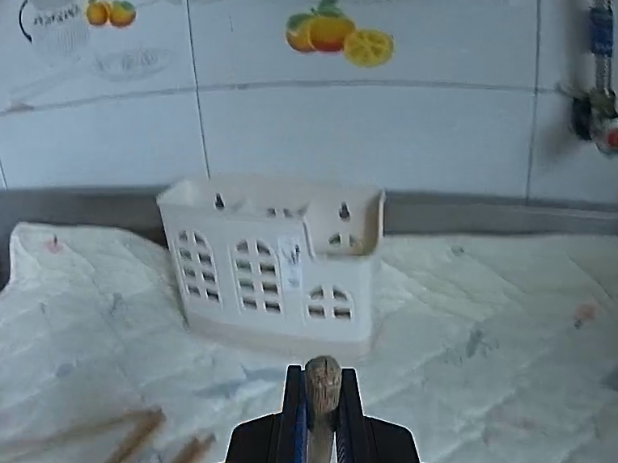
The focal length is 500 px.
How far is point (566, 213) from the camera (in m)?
0.432
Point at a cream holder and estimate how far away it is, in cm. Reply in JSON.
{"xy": [271, 266], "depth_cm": 40.9}
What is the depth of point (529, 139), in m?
0.430
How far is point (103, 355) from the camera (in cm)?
46.1
